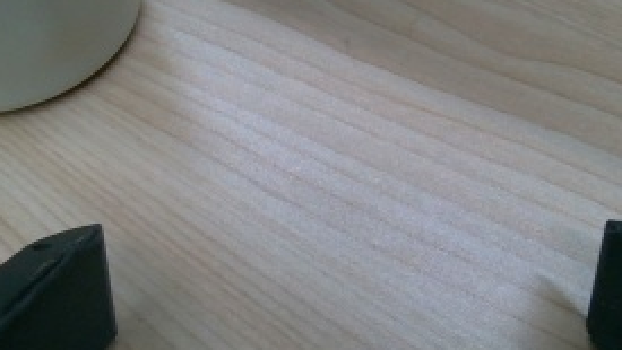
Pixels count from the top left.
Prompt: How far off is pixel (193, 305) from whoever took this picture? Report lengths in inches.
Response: 3.9 in

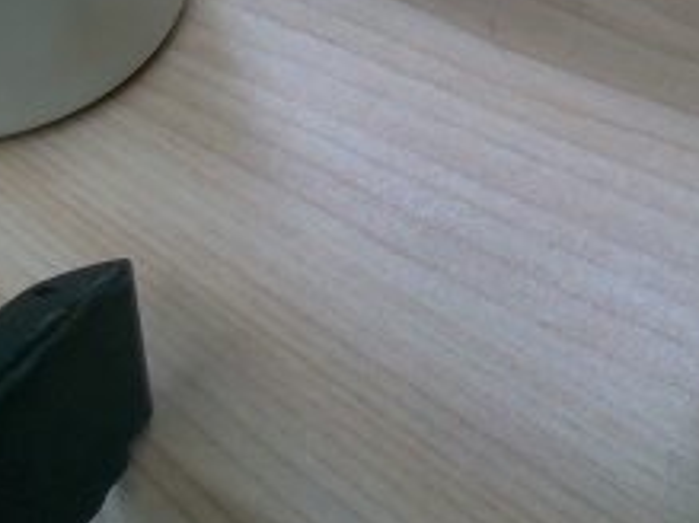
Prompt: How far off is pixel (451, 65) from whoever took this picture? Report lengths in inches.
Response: 4.8 in

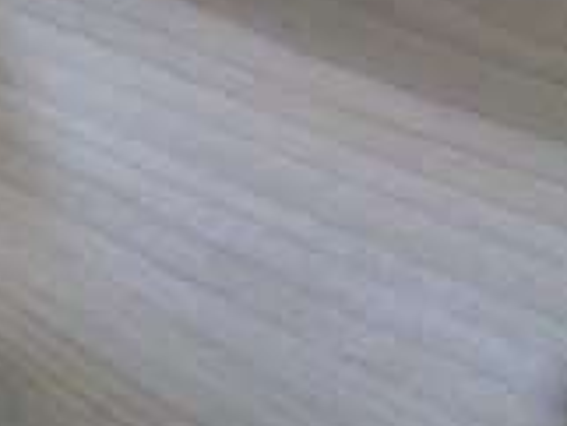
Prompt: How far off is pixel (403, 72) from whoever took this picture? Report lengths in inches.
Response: 5.1 in

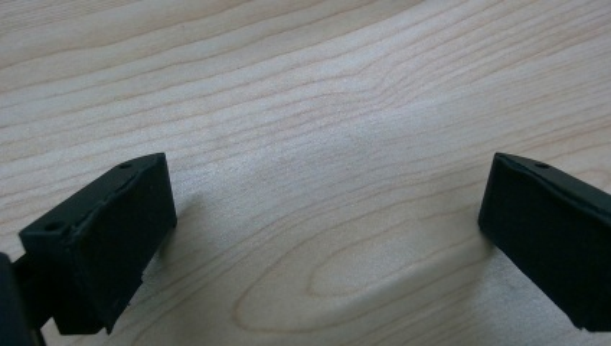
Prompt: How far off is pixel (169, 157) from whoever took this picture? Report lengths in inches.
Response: 4.2 in

